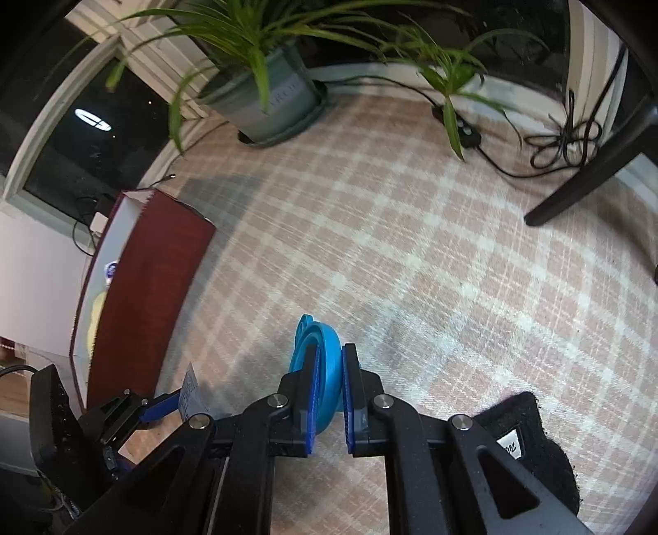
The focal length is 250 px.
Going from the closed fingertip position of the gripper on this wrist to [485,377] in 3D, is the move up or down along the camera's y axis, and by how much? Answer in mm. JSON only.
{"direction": "down", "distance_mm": 24}

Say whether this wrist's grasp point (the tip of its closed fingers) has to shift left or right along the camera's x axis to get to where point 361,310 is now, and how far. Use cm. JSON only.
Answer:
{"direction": "right", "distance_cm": 2.3}

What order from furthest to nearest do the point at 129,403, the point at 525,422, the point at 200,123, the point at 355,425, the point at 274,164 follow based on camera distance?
the point at 200,123 → the point at 274,164 → the point at 129,403 → the point at 525,422 → the point at 355,425

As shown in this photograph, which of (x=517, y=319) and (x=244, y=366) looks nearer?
(x=517, y=319)

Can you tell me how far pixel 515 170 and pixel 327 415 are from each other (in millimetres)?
240

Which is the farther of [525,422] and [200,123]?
[200,123]

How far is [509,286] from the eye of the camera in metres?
0.15

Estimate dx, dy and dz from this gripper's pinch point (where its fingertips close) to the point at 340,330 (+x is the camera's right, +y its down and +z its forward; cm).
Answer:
(0.7, -0.3, 6.0)

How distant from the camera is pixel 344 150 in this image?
0.804ft

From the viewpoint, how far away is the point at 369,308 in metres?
0.19

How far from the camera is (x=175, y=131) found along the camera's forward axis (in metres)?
0.17

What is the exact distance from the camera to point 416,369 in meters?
0.16

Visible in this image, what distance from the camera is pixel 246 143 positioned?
0.30 meters

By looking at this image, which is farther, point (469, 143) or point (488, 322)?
point (469, 143)

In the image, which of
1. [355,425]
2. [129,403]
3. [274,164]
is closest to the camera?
[355,425]

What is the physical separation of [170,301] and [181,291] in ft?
0.06

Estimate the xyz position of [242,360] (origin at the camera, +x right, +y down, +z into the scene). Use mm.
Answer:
(-80, 68, 217)

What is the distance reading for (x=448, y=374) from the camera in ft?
0.49

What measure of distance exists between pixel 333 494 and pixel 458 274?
7.60 inches

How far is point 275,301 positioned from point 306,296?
0.03m

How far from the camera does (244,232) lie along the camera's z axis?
0.27 m

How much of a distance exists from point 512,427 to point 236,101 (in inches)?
14.80

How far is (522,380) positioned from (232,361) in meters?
0.24

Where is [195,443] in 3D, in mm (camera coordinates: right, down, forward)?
(-39, 45, 56)

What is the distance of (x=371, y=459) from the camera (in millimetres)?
149

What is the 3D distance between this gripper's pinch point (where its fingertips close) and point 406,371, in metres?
0.06

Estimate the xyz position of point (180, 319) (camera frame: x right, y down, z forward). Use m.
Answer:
(-0.182, 0.040, 0.272)
